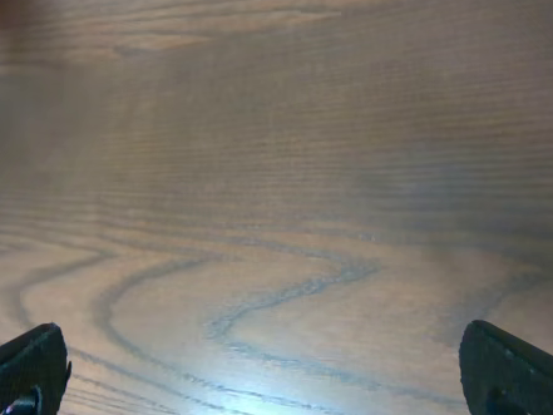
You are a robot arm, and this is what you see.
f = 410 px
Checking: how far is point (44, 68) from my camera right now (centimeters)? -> 39.2 cm
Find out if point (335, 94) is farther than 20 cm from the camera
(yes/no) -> yes
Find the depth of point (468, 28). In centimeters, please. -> 25.7 cm
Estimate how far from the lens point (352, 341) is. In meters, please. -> 0.230 m
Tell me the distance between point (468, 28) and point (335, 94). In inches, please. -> 3.5 in
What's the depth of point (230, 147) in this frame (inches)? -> 11.5 in
